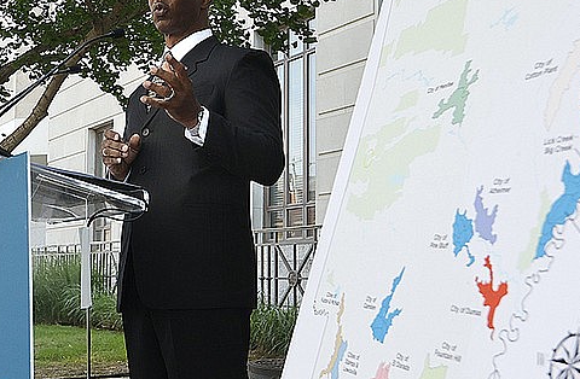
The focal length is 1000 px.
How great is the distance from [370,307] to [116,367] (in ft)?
31.6

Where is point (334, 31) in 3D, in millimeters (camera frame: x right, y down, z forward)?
(440, -1586, 10187)

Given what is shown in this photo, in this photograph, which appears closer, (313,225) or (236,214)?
(236,214)

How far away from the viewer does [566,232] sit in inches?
47.0

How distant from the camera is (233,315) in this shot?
2587 millimetres

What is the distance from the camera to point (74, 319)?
2308 mm

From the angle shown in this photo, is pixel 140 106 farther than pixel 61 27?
No

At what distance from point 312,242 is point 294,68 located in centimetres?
282

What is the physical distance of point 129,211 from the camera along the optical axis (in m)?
2.34

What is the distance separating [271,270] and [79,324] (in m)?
8.61

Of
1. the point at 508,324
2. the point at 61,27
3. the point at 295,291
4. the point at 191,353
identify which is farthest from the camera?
the point at 295,291

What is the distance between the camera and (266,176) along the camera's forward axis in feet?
8.31

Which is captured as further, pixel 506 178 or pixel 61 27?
pixel 61 27

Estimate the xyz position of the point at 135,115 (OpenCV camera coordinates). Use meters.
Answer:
(-0.44, -0.21, 2.82)

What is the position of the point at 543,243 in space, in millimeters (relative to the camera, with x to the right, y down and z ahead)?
(306, 65, 1234)

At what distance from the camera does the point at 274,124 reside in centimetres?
260

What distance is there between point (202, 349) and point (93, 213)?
481 mm

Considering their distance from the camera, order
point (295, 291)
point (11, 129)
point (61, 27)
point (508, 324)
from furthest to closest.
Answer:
1. point (11, 129)
2. point (295, 291)
3. point (61, 27)
4. point (508, 324)

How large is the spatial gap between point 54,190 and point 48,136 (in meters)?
19.3

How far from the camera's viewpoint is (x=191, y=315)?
2519 millimetres

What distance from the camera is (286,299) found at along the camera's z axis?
9.96 metres

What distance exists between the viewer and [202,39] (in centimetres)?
274

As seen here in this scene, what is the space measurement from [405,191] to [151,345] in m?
1.17
